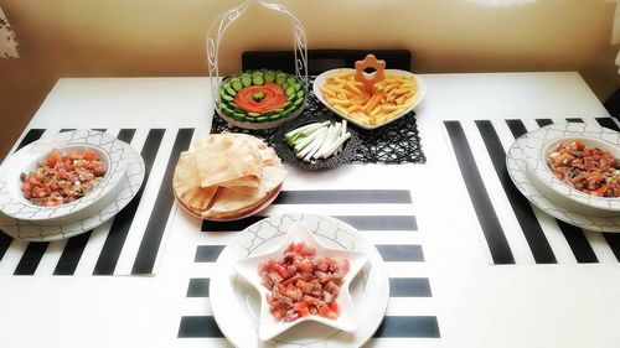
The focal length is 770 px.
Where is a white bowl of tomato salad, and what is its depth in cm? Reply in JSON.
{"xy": [303, 284], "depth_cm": 117.0}
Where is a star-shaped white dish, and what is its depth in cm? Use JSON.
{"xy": [321, 252], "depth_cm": 122.5}
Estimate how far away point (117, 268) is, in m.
1.253
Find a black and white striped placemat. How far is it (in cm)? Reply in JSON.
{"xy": [356, 212], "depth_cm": 133.8}
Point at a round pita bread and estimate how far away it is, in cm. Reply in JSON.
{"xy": [227, 176], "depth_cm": 132.4}
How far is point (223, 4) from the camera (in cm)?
164.9
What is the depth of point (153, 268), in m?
1.248
